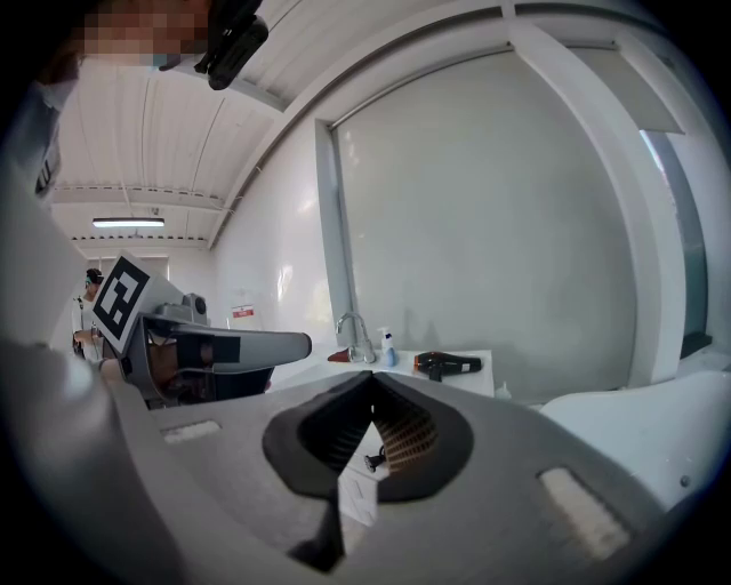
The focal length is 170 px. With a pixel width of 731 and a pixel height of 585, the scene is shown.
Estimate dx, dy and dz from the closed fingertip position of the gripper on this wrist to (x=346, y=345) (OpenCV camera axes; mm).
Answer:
(-135, 307, 941)

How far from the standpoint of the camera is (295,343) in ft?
0.410

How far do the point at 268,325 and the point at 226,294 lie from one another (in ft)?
6.053

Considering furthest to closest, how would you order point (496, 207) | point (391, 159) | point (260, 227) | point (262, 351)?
point (260, 227), point (391, 159), point (496, 207), point (262, 351)

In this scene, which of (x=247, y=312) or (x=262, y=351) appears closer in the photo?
(x=262, y=351)

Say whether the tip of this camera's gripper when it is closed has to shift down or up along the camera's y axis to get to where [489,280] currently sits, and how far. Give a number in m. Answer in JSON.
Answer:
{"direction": "up", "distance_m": 0.088}

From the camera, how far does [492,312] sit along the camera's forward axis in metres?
0.675

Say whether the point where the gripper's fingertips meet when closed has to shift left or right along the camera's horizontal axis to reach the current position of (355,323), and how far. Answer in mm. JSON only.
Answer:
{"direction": "left", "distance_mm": 80}

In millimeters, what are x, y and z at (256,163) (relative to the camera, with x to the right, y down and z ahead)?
(-1308, -1445, 1529)

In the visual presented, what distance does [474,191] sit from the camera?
68.4 cm

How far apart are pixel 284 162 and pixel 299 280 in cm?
115.8

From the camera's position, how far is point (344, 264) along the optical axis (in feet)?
3.686

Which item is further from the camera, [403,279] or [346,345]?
[346,345]

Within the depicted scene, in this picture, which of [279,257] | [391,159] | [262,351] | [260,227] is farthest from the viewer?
[260,227]

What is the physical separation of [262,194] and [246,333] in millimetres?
2098

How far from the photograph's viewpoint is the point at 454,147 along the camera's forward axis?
706mm

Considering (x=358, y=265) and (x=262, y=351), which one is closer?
(x=262, y=351)

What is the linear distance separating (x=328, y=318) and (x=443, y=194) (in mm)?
936

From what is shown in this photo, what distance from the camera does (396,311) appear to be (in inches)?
36.86

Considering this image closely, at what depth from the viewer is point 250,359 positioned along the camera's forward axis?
10.6cm

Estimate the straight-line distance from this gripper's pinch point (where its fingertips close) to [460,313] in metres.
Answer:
0.787

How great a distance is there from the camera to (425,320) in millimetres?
851

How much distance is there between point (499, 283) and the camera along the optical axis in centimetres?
65.6

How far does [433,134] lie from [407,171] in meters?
0.283

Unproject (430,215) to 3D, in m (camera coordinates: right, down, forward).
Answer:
(0.310, -0.372, 0.814)

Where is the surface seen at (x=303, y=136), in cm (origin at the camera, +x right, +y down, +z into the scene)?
(-56.8, -131.0, 114.6)

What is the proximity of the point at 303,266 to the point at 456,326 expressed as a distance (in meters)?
1.004
